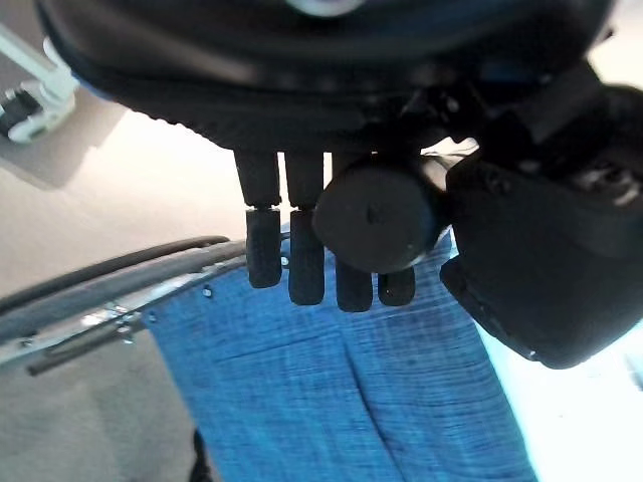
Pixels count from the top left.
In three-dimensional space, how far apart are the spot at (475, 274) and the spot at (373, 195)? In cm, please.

Roughly 3.3 centimetres.

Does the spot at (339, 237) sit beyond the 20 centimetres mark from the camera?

No

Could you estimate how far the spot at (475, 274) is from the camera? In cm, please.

The camera is 7.8 centimetres from the spot at (475, 274).

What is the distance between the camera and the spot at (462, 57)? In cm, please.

It's about 5.0 centimetres away.

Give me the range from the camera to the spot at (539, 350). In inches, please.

Its depth is about 2.8 inches.

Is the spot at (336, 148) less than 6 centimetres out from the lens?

No

